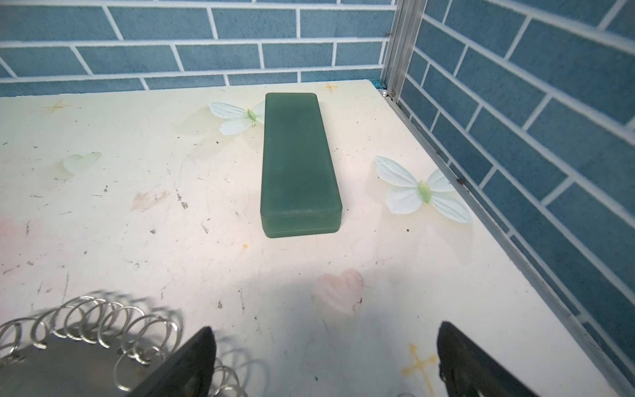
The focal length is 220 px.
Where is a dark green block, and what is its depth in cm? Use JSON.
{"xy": [301, 203], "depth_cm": 18.5}
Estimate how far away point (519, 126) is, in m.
0.246
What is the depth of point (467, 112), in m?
0.306
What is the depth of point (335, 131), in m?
0.296
